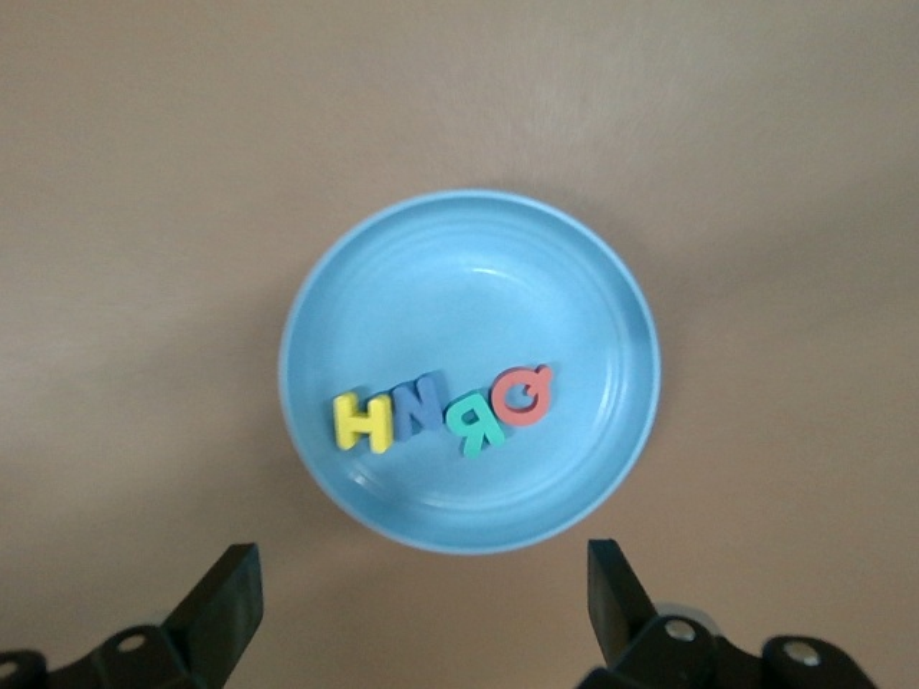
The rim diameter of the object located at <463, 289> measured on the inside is 7.6 inches.
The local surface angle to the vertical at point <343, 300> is 67 deg.
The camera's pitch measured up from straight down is 13 deg.
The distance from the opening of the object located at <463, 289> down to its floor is 0.8 inches.
